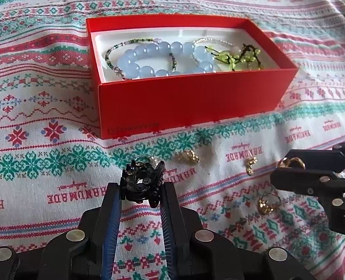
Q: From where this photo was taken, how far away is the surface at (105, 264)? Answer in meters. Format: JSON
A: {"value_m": 0.071}
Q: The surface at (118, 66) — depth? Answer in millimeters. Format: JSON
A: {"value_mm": 176}
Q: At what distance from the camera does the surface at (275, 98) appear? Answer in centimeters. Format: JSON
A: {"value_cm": 22.2}
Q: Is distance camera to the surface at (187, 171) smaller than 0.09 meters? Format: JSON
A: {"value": false}
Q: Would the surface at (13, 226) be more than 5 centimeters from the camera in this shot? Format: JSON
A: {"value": true}
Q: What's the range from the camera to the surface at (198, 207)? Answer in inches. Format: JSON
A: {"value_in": 6.5}
